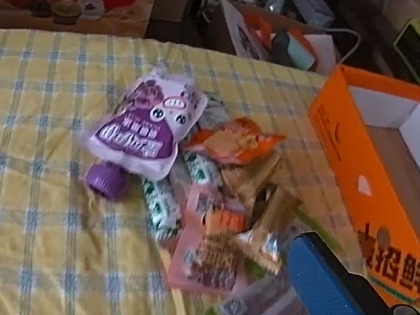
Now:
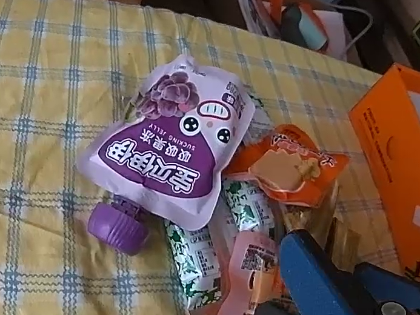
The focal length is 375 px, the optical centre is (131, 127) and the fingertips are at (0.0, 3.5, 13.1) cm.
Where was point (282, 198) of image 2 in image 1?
[222, 159]
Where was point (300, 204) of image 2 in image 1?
[234, 162]
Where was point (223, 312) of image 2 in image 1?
[183, 241]
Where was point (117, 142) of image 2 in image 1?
[107, 127]
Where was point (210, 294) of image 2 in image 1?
[173, 230]
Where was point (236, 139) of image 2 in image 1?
[191, 122]
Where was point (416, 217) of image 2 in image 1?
[360, 185]
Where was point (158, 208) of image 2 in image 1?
[133, 167]
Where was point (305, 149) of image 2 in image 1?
[247, 129]
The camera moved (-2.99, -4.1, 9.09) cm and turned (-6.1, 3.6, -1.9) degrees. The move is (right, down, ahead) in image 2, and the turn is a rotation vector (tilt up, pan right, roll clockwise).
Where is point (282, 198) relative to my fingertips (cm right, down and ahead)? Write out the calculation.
Same point in image 1: (222, 159)
Lens distortion: too large to triangulate
Depth ~ 18.3 cm
Right of the camera ~ 7.9 cm
Down from the camera ~ 3.7 cm
From the fingertips = (right, down, depth) - fingertips = (7.9, 3.7, 18.3) - (0.0, 3.5, 13.1) = (7.9, 0.2, 5.2) cm
Between the fingers? no
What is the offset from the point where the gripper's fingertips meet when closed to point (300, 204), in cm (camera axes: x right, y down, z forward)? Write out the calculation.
Same point in image 1: (234, 162)
Lens distortion: too large to triangulate
Depth ~ 18.2 cm
Right of the camera ~ 9.0 cm
Down from the camera ~ 4.1 cm
From the fingertips = (right, down, depth) - fingertips = (9.0, 4.1, 18.2) - (0.0, 3.5, 13.1) = (9.0, 0.6, 5.1) cm
Between the fingers? no
